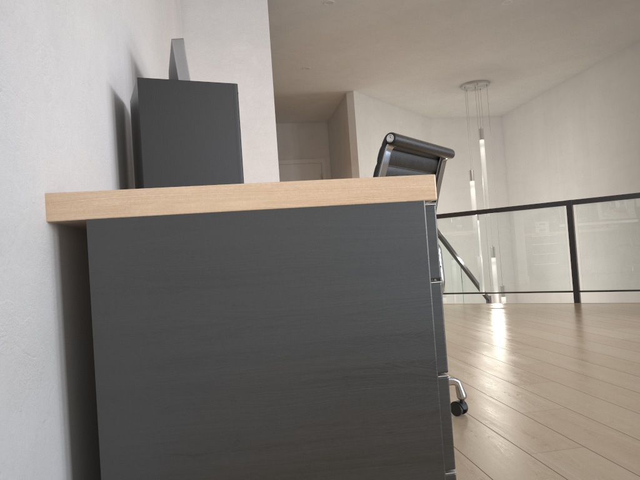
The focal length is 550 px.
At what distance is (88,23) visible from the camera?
1.14m

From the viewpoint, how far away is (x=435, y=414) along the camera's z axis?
88 centimetres

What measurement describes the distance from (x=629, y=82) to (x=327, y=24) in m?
3.57

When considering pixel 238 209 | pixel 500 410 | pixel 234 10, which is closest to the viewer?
pixel 238 209

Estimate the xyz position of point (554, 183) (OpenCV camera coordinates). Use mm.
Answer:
(3259, -788, 7717)

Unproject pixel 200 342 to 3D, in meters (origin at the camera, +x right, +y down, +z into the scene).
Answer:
(-0.18, 0.15, 0.83)

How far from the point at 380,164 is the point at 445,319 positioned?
340 cm

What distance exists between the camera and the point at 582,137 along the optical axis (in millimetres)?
7040

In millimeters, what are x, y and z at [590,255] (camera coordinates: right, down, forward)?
(2593, 153, 5304)

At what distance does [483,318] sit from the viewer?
4727 millimetres

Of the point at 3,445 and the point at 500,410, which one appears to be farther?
the point at 500,410

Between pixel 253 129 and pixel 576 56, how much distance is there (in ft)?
14.5

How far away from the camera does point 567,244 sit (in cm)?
749

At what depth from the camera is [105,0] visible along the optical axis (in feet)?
4.33

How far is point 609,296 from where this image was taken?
22.0 ft

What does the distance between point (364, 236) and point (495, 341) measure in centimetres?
297

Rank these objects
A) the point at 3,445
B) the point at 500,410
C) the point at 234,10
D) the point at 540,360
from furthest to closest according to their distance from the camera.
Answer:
the point at 234,10 → the point at 540,360 → the point at 500,410 → the point at 3,445

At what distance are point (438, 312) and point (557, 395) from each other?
163 centimetres

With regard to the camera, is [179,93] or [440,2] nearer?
[179,93]

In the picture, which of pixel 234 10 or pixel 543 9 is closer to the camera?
pixel 234 10

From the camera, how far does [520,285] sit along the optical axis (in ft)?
18.7

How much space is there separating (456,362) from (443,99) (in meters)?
5.57

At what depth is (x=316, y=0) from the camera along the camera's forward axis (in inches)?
177
